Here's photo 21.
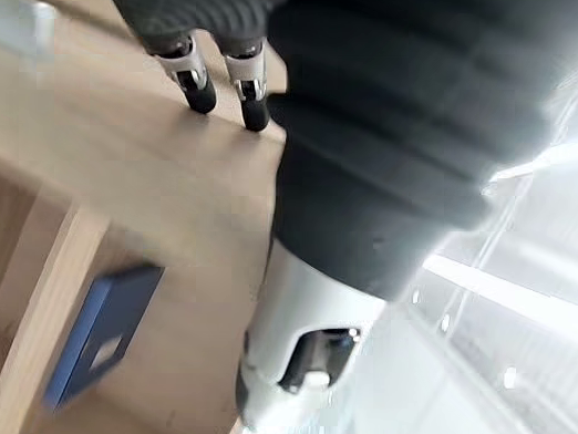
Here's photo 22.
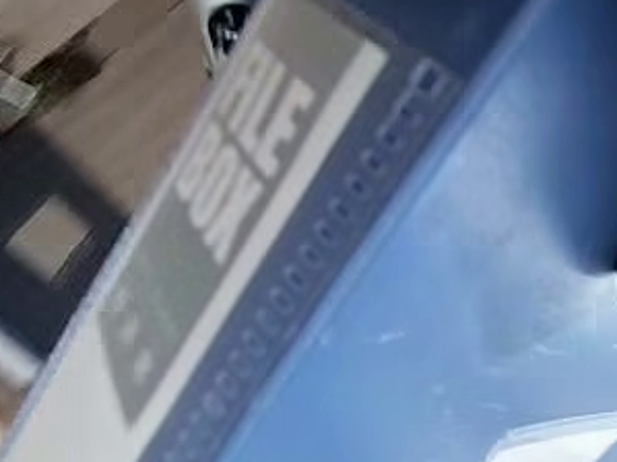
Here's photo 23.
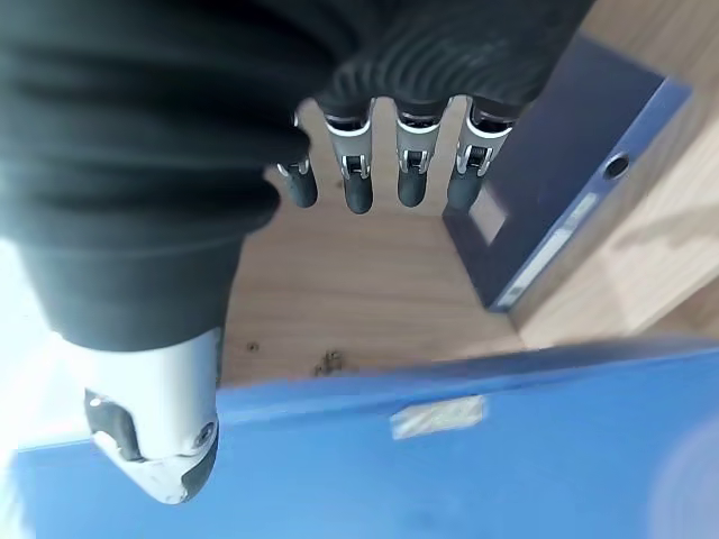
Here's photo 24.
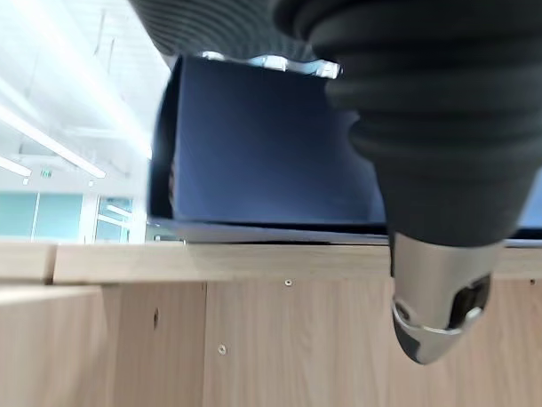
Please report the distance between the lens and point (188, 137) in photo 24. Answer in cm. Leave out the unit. 8.8
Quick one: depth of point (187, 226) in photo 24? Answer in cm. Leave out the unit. 8.5
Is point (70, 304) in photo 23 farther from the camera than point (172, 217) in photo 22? No.
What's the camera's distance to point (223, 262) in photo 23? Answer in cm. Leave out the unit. 6.9
